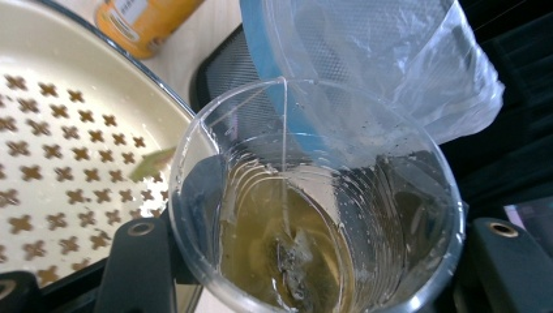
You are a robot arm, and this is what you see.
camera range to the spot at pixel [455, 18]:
7.3in.
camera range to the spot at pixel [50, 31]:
5.0in.
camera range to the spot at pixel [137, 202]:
5.8in.
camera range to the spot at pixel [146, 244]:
2.4in.
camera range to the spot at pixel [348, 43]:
8.3in.
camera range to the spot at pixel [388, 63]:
8.0in.
